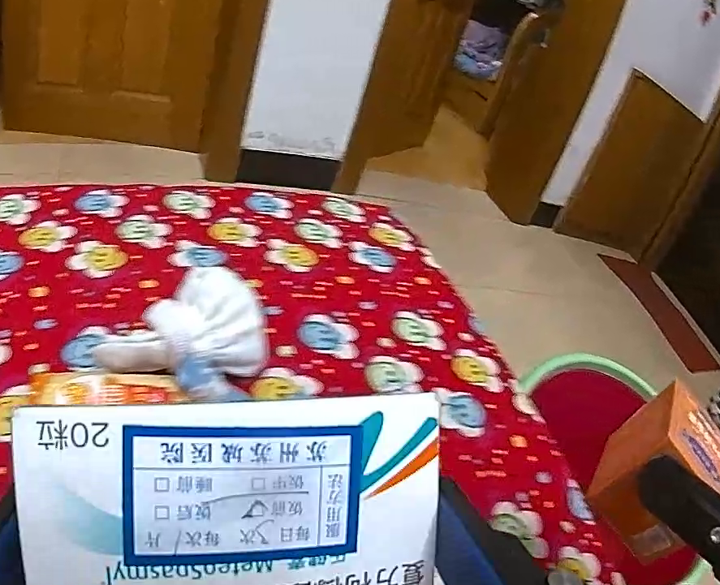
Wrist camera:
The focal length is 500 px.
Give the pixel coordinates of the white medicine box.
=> (226, 513)
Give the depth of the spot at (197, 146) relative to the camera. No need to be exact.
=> 1.65 m.
